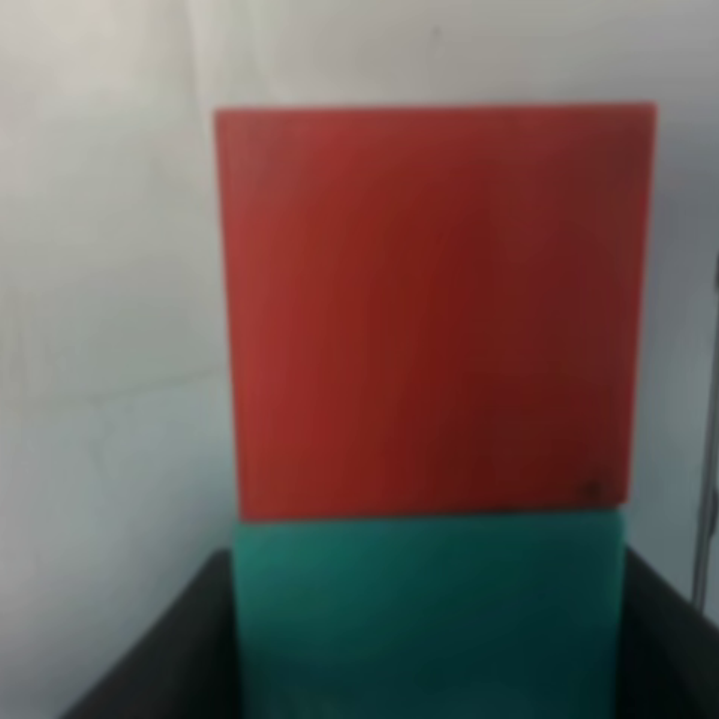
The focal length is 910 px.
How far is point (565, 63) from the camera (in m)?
0.117
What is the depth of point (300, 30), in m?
0.112
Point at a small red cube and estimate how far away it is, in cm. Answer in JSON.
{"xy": [429, 300], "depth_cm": 8.7}
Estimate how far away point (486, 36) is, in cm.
11.5
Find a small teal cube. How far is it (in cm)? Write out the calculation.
Location: (423, 614)
Edge pixels: (235, 614), (620, 614)
Span in the image = 620 - 235 = 385 px
Actual span ~ 4.1 cm
Depth = focal length * actual span / span in the image = 910 * 4.1 / 385 = 9.7 cm
